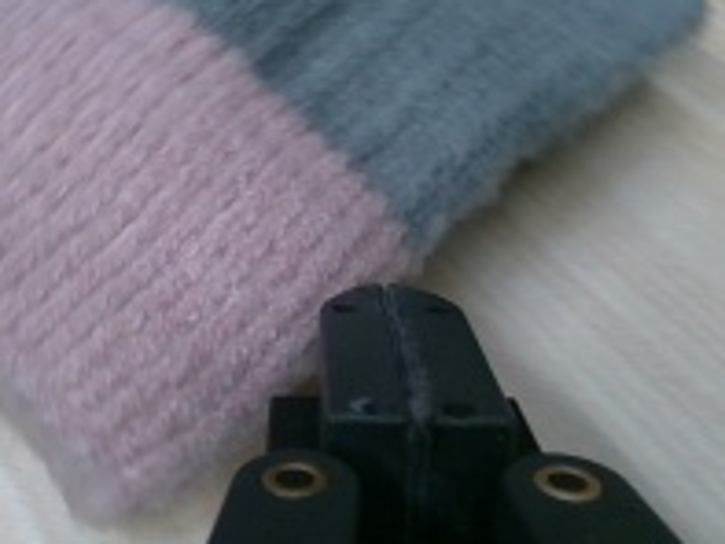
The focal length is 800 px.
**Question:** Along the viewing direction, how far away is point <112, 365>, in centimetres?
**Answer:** Somewhere near 10.8 cm.

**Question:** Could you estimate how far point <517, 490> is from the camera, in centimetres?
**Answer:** It's 6.9 cm away.

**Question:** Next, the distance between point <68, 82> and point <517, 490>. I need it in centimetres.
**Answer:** My estimate is 8.9 cm.

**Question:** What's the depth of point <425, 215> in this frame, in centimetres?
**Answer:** Depth: 12.2 cm.

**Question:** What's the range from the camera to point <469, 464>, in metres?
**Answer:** The depth is 0.073 m.

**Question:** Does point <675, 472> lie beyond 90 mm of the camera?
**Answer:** Yes

